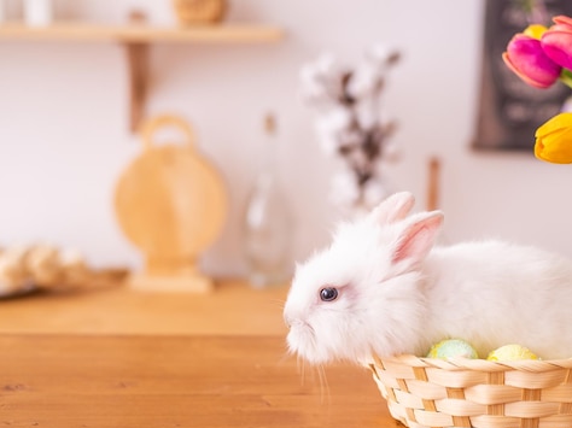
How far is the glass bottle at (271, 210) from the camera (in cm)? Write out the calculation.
Edges: (269, 112), (269, 285)
True size ≈ 37.0 cm
Size in pixels = 285 - 112 = 173 px
Focal length ≈ 970 px
Depth = focal length · true size / size in pixels = 970 · 37.0 / 173 = 207.5 cm
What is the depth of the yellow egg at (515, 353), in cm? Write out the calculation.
Edges: (486, 358), (536, 355)
True size ≈ 4.7 cm
Size in pixels = √((536 - 486)² + (358 - 355)²) = 50 px
Depth = focal length · true size / size in pixels = 970 · 4.7 / 50 = 91.2 cm
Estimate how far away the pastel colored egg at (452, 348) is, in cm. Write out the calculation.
Edges: (427, 355), (477, 354)
True size ≈ 4.7 cm
Size in pixels = √((477 - 427)² + (355 - 354)²) = 50 px
Depth = focal length · true size / size in pixels = 970 · 4.7 / 50 = 91.2 cm
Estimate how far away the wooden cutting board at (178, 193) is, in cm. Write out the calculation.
Edges: (173, 115), (163, 291)
True size ≈ 37.0 cm
Size in pixels = √((173 - 163)² + (291 - 115)²) = 176 px
Depth = focal length · true size / size in pixels = 970 · 37.0 / 176 = 203.9 cm
